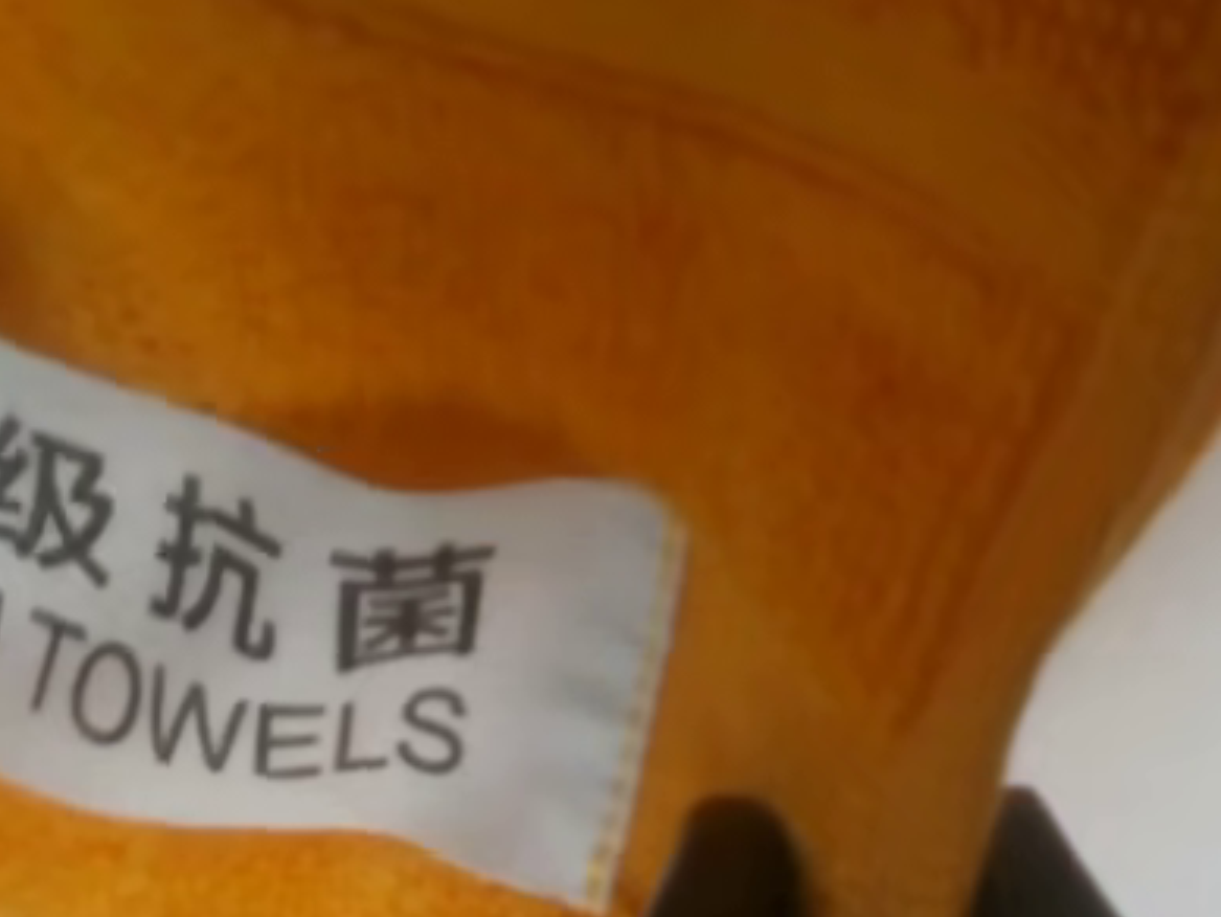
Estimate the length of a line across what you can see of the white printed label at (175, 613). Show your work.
Actual size: about 3.3 cm
Opposite edges: (119, 815), (228, 424)
Size in pixels = sqrt((228 - 119)^2 + (815 - 424)^2) = 406 px
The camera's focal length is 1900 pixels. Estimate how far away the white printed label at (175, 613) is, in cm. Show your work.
Distance = focal length * actual size / size in pixels = 1900 * 3.3 / 406 = 15.4 cm
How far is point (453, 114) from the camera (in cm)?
13.4
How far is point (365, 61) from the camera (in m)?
0.14
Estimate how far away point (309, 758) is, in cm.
14.3
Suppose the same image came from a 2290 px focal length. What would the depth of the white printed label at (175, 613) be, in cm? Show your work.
Distance = focal length * actual size / size in pixels = 2290 * 3.3 / 406 = 18.6 cm
